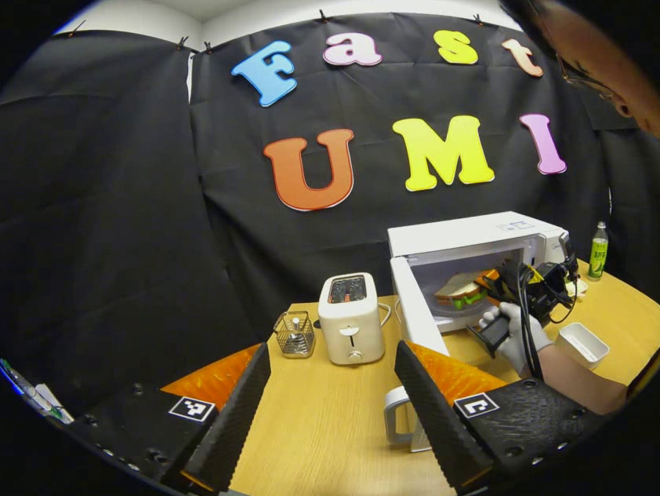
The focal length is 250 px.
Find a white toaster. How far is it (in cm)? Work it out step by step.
Location: (348, 300)
Opposite edges: (319, 323), (378, 315)
Size in the image = √((378 - 319)² + (323 - 315)²) = 60 px
Actual size ≈ 11.1 cm
Distance = focal length × actual size / size in the image = 250 × 11.1 / 60 = 46.2 cm
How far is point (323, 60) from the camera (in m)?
0.72
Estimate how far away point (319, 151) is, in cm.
79.2
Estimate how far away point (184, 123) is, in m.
0.66
